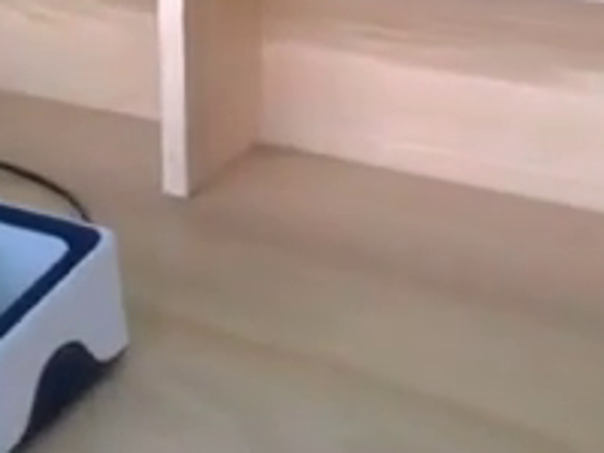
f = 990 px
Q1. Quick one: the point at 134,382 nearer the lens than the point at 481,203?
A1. Yes.

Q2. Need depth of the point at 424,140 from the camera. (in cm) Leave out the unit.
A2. 65

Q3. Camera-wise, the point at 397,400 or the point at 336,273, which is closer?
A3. point at 397,400

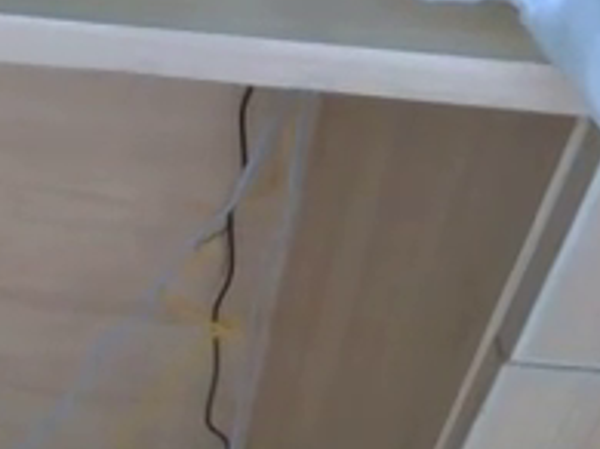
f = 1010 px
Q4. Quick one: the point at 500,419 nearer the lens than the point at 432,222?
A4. Yes.

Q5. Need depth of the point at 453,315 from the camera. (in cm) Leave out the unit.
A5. 51

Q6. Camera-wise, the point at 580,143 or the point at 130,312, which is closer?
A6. point at 580,143

